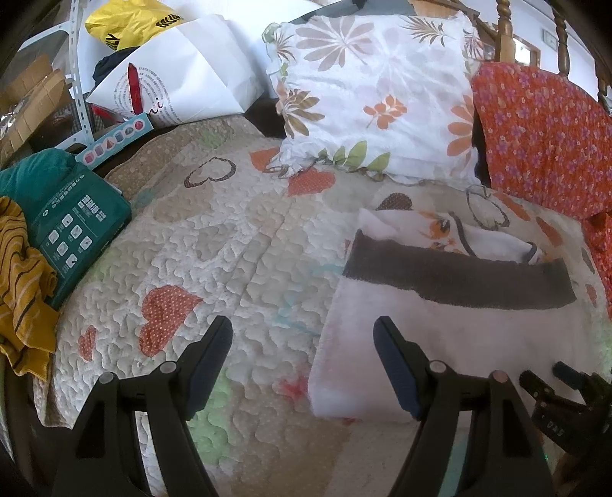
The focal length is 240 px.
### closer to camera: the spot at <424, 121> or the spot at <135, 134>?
The spot at <424, 121>.

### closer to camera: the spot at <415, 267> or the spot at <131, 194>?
The spot at <415, 267>.

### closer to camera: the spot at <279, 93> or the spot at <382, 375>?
The spot at <382, 375>.

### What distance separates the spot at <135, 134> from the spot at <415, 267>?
Approximately 0.611 m.

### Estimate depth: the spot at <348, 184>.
Approximately 0.384 m.

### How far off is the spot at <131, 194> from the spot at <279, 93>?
Approximately 0.389 m.

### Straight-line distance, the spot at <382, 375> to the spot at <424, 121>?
Approximately 0.401 m.

